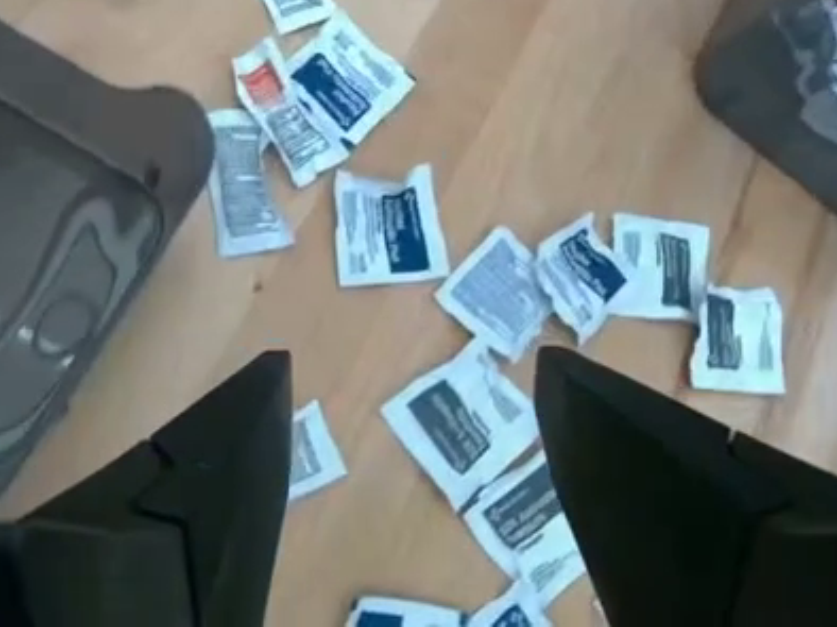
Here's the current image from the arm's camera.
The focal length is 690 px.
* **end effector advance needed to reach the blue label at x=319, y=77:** 22 cm.
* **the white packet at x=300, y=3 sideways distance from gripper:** 3 cm left.
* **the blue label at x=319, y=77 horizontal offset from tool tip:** 2 cm left.
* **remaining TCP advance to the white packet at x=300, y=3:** 23 cm.
